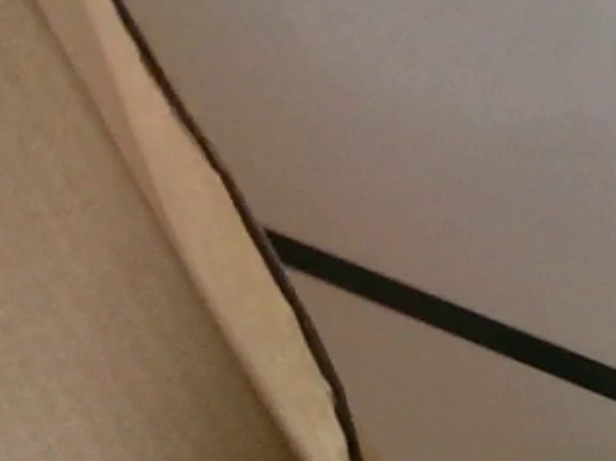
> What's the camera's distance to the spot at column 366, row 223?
104 mm.
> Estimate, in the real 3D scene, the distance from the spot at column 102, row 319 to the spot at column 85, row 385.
10 mm.
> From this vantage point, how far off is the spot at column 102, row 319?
114 mm.
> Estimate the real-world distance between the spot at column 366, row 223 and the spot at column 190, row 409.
36 mm.
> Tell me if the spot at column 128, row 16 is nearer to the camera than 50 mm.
Nope.
